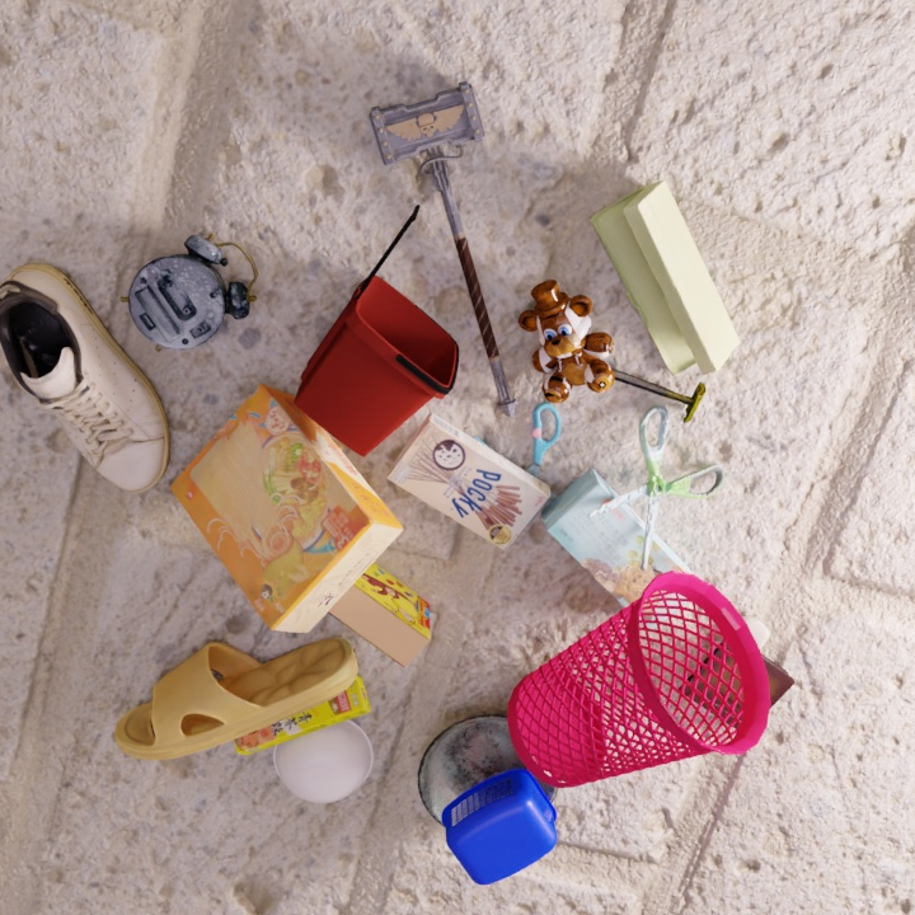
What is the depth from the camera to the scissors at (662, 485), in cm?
119.6
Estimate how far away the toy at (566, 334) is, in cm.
114.7
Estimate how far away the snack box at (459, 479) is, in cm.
119.6
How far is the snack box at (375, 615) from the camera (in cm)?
120.0
